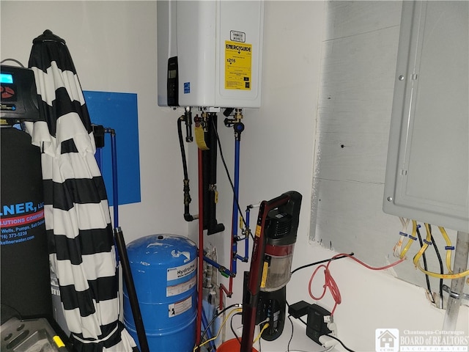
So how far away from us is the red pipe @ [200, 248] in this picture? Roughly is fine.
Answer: 6ft.
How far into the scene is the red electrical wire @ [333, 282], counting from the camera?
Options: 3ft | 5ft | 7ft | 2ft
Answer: 5ft
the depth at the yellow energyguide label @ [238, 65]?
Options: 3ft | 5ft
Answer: 5ft
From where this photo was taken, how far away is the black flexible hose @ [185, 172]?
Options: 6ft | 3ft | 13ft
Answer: 6ft
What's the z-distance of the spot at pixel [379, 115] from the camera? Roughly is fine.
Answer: 4ft.
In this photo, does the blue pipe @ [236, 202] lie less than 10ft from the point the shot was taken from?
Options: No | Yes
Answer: Yes
